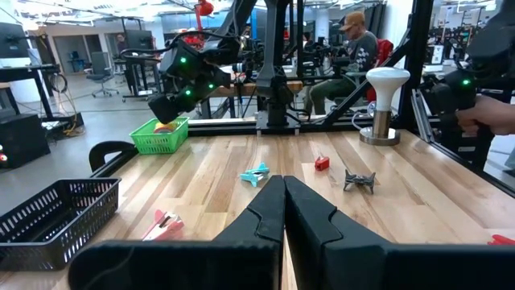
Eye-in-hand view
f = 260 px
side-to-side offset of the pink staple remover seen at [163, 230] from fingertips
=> 0.150 metres to the left
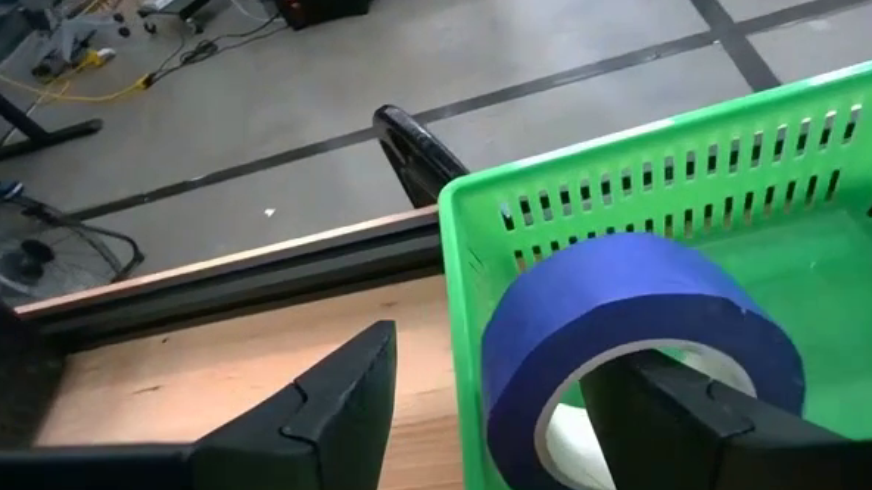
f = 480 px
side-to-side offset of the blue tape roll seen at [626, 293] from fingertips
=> 0.020 metres to the right
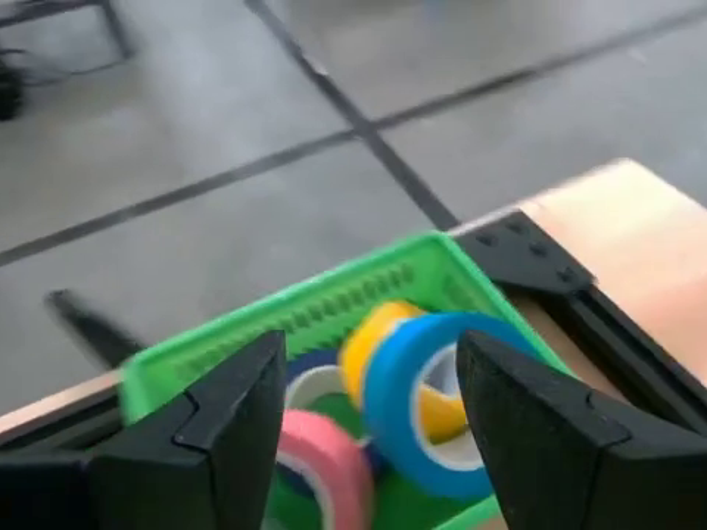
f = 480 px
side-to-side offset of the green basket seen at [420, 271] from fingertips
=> 0.032 metres to the right
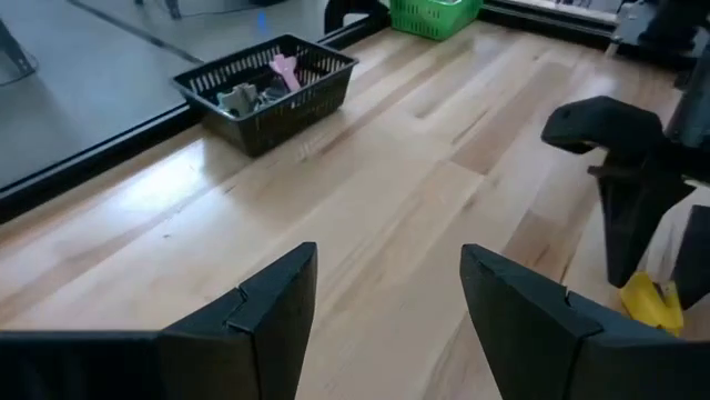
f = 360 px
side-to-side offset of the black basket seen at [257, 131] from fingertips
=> 0.098 metres to the left
